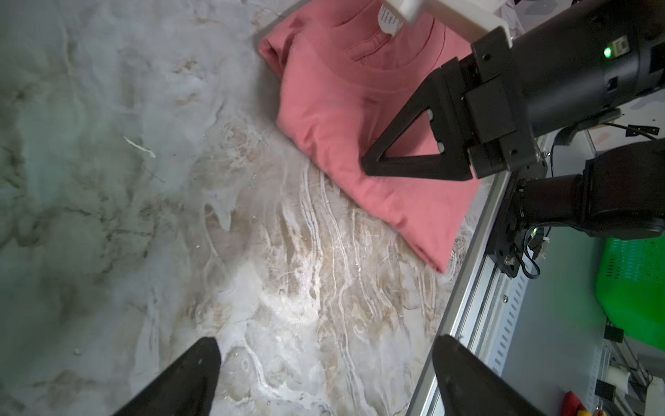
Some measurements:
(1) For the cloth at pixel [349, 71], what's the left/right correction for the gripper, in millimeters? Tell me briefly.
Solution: About 18 millimeters to the right, I think.
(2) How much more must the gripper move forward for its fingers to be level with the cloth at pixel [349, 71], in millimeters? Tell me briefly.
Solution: Roughly 162 millimeters ahead of the tips.
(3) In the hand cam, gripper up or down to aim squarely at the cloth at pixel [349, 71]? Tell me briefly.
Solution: Head up to aim at the cloth at pixel [349, 71].
